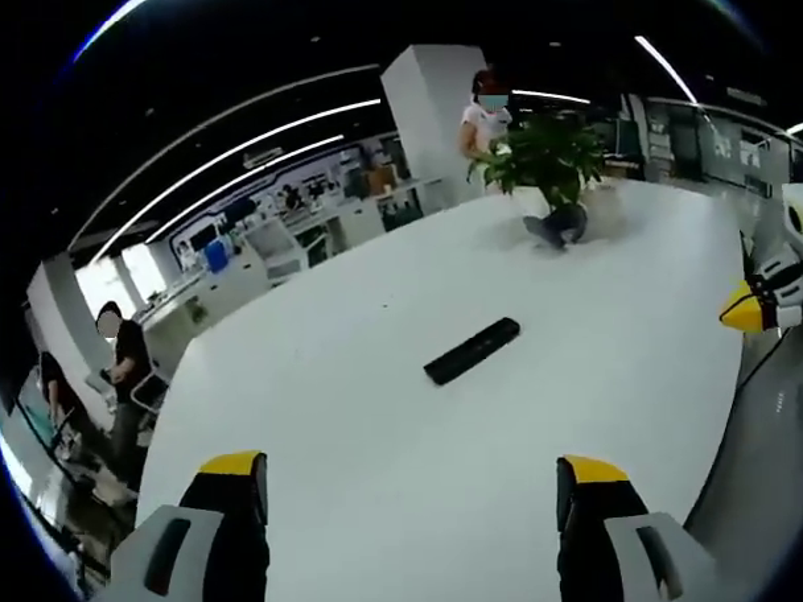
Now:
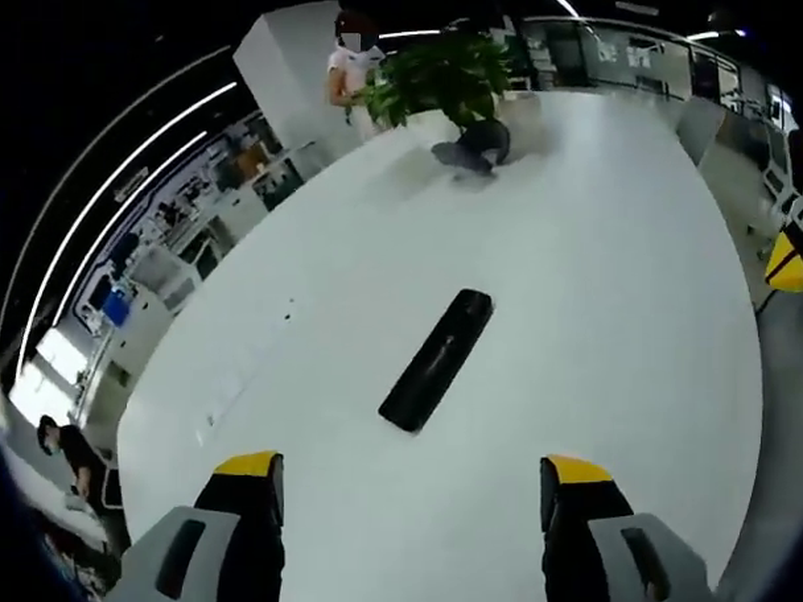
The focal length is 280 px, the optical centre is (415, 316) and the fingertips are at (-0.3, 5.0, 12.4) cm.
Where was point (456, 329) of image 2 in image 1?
[494, 337]
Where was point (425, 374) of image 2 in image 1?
[465, 356]
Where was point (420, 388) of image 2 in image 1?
[457, 362]
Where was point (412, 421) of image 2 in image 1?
[443, 378]
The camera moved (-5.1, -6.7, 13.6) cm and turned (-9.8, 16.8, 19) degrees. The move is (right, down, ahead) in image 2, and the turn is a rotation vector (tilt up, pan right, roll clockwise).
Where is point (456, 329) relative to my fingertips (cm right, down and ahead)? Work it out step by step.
In image 1: (494, 337)
Lens distortion: small
Without the rotation = (494, 337) rotated by (9.8, -16.8, -19) degrees = (406, 277)
Disparity in y = 277 - 329 = -52 px
Pixels from centre = 277 - 316 = -39 px
Depth = (focal length * move down - pixels from centre * move ahead) / disparity = (280 * (-6.7) - (-39) * 13.6) / (-52) = (-1876 - (-530.4)) / (-52) = -1345.6 / (-52) = 25.9 cm
Right of the camera = (x - centre x) * depth / focal length = (456 - 415) * 25.9 / 280 = 3.8 cm
Down from the camera = (y - centre y) * depth / focal length = (329 - 316) * 25.9 / 280 = 1.2 cm
Offset = (right, down, depth) - fingertips = (3.8, 1.2, 25.9) - (-0.3, 5.0, 12.4) = (4.1, -3.8, 13.5) cm
Between the fingers? no
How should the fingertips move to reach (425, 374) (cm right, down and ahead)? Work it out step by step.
In image 1: (465, 356)
Lens distortion: small
Without the rotation = (465, 356) rotated by (9.8, -16.8, -19) degrees = (386, 304)
Disparity in y = 304 - 374 = -70 px
Pixels from centre = 304 - 316 = -12 px
Depth = (focal length * move down - pixels from centre * move ahead) / disparity = (280 * (-6.7) - (-12) * 13.6) / (-70) = (-1876 - (-163.2)) / (-70) = -1712.8 / (-70) = 24.5 cm
Right of the camera = (x - centre x) * depth / focal length = (425 - 415) * 24.5 / 280 = 0.9 cm
Down from the camera = (y - centre y) * depth / focal length = (374 - 316) * 24.5 / 280 = 5.1 cm
Offset = (right, down, depth) - fingertips = (0.9, 5.1, 24.5) - (-0.3, 5.0, 12.4) = (1.2, 0.1, 12.1) cm
Between the fingers? no
